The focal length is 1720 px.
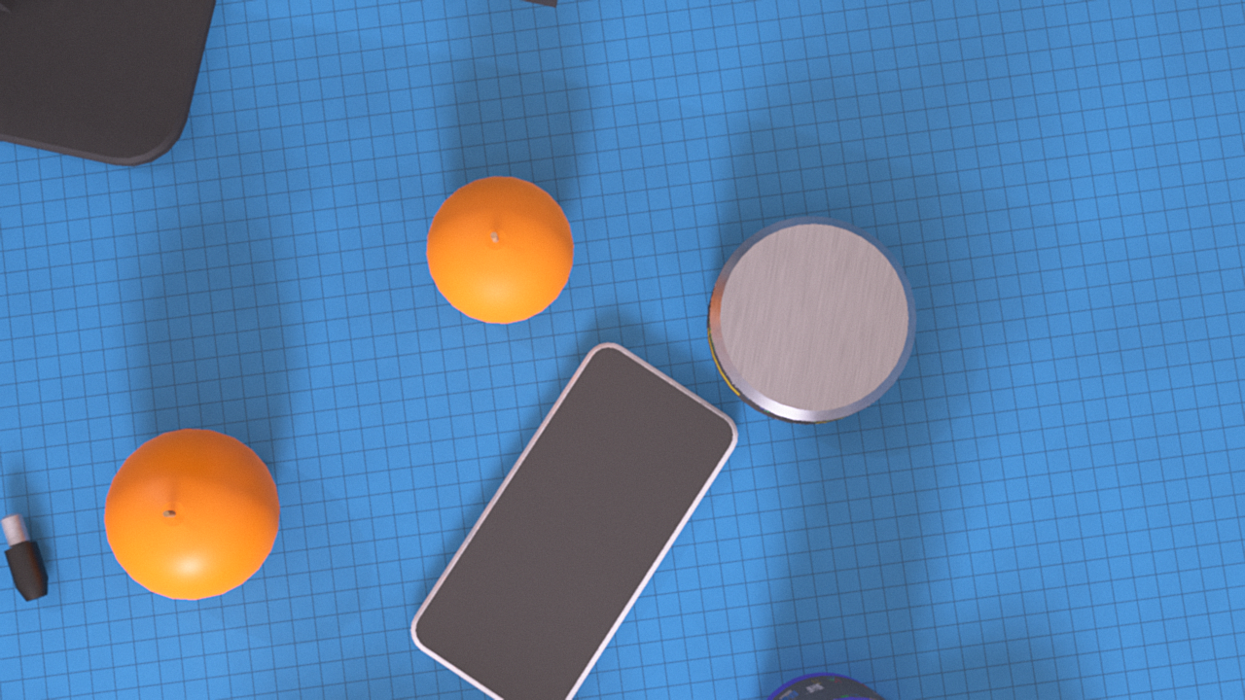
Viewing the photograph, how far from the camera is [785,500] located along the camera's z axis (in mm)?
730

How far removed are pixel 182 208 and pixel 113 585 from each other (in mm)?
164

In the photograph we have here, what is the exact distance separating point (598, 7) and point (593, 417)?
0.180 metres

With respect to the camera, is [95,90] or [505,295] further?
[95,90]

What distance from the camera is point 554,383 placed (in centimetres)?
73.4

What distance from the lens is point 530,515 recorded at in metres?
0.721

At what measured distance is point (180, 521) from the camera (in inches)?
26.19

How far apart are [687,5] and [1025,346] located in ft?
0.683

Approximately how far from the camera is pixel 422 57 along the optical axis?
2.452 feet

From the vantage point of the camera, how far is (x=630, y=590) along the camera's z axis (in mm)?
718

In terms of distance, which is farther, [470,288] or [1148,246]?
[1148,246]

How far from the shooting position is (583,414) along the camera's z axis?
0.725 meters

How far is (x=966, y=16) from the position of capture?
0.749 meters

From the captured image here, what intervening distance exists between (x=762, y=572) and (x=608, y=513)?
0.070 meters

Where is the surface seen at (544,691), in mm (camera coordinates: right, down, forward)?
(-33, 142, 714)

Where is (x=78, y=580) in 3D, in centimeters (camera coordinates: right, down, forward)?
(-23.0, 9.8, 72.6)
